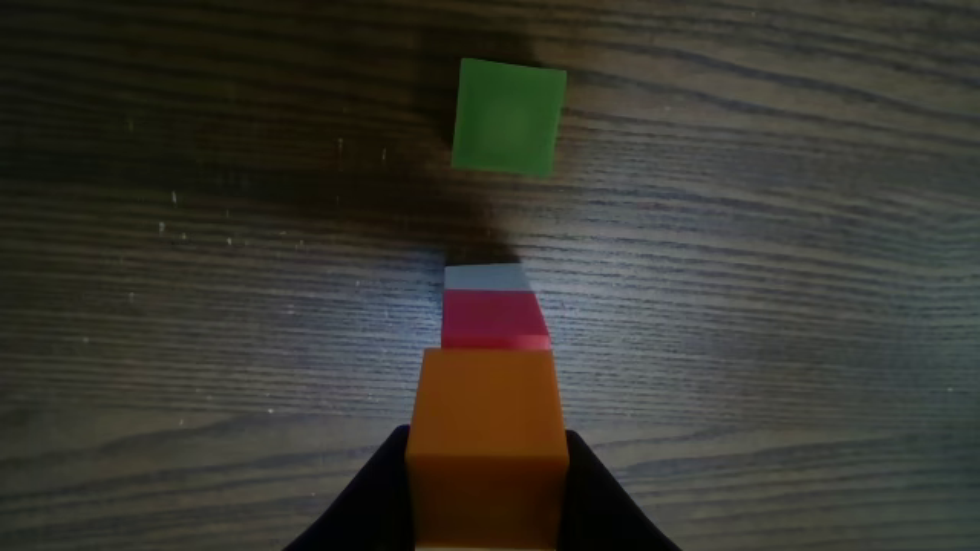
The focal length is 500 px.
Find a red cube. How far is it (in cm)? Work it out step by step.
Position in the image: (493, 319)
Endpoints: (443, 307), (539, 307)
Apparent size = 539 - 443 = 96 px
Real size ~ 2.4 cm
Depth = focal length * real size / apparent size = 500 * 2.4 / 96 = 12.5 cm
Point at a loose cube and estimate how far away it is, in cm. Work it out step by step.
Position in the image: (509, 115)
Endpoints: (500, 172), (514, 64)
Apparent size = sqrt((514 - 500)**2 + (172 - 64)**2) = 109 px
Real size ~ 2.6 cm
Depth = focal length * real size / apparent size = 500 * 2.6 / 109 = 11.9 cm
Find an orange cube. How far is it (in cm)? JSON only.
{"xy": [487, 410], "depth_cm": 8.7}
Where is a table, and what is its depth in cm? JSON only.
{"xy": [767, 308], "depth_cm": 17.5}
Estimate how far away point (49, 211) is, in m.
0.149
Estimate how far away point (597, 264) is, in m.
0.165
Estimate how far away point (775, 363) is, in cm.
18.4
